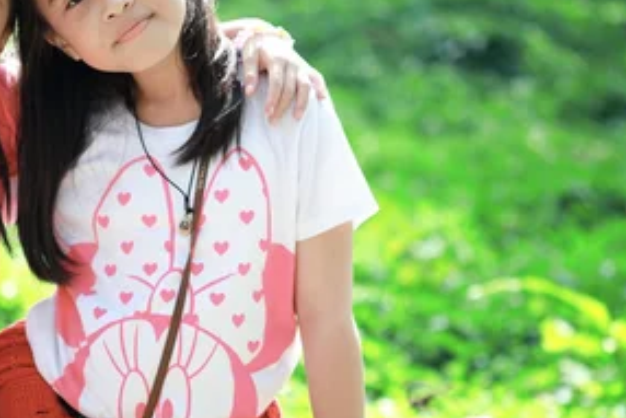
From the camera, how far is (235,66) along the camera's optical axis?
225cm

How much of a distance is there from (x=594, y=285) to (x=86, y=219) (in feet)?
10.5

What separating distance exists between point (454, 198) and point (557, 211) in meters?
0.39

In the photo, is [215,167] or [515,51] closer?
[215,167]

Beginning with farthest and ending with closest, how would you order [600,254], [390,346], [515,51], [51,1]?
[515,51] > [600,254] > [390,346] > [51,1]

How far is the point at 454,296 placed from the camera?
5070 millimetres

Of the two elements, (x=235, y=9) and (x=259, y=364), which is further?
(x=235, y=9)

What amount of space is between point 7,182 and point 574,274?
3.26 metres

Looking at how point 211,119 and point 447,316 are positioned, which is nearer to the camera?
point 211,119

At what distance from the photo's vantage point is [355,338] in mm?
2175

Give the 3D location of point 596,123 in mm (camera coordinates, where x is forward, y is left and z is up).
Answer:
(7338, -1322, 398)

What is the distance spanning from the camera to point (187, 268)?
2.12 m

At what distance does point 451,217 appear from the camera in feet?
18.9

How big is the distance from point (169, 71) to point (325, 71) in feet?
18.3

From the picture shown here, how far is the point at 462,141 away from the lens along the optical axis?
689cm

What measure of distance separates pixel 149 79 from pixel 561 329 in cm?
199

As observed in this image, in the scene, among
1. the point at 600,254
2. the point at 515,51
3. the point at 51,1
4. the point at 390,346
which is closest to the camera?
the point at 51,1

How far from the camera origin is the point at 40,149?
218 centimetres

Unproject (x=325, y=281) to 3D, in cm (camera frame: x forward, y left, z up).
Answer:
(217, -2, -10)

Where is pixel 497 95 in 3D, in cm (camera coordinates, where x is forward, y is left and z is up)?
(762, -90, 55)

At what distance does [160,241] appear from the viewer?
214 centimetres

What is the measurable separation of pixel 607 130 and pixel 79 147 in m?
5.31

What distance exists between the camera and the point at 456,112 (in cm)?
730
